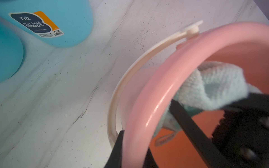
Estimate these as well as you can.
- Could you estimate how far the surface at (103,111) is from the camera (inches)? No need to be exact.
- 11 inches.
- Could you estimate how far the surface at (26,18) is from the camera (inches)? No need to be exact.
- 6 inches.
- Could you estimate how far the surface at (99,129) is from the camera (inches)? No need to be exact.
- 10 inches.
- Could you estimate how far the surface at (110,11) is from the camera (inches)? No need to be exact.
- 13 inches.
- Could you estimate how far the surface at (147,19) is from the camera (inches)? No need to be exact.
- 13 inches.
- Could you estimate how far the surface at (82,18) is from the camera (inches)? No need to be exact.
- 9 inches.
